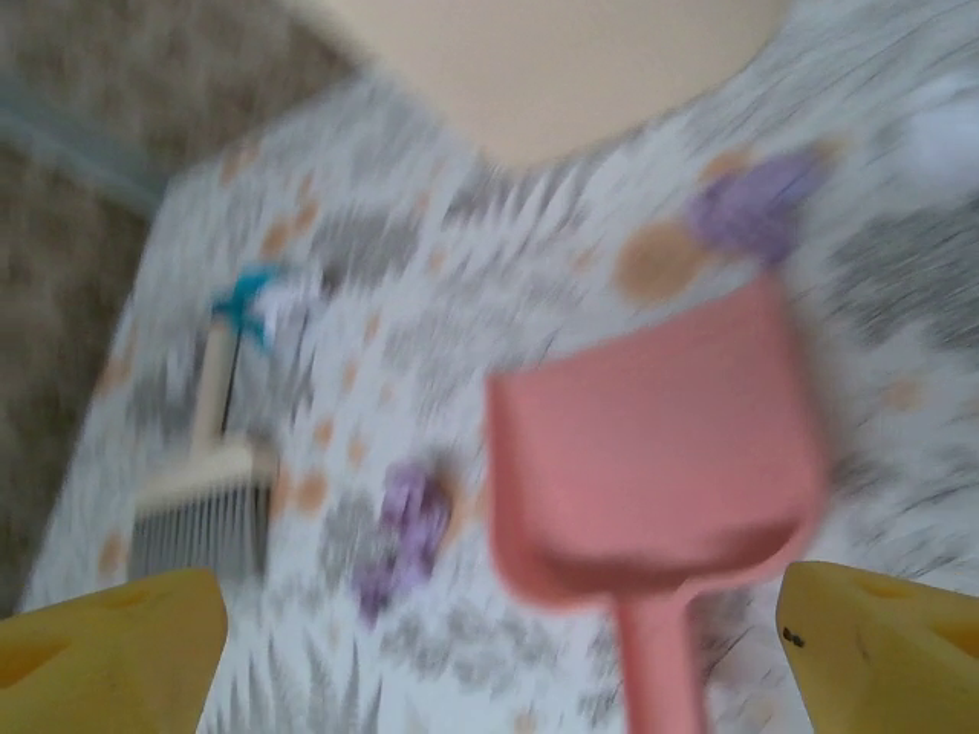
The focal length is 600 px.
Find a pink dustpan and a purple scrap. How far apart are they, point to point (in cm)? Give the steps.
Pink dustpan: at (661, 461), depth ~ 25.9 cm
Purple scrap: at (401, 528), depth ~ 29.5 cm
Offset in the image plane ~ 12.4 cm
Depth offset = 29.5 - 25.9 = 3.6 cm
Total distance = sqrt(offset in the image plane**2 + depth offset**2) = sqrt(12.4**2 + 3.6**2) = 12.9 cm
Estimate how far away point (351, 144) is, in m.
0.51
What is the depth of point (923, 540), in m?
0.20
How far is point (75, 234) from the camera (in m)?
0.71
